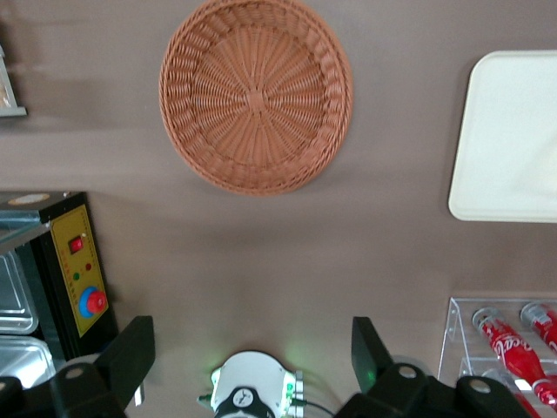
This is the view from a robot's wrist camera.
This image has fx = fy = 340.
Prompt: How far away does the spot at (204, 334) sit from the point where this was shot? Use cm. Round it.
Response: About 73 cm

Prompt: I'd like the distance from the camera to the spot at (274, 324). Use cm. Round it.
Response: About 71 cm

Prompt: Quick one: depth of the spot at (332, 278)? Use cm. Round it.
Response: About 66 cm

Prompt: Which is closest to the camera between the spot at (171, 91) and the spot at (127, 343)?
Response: The spot at (127, 343)

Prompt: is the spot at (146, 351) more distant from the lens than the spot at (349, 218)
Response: No

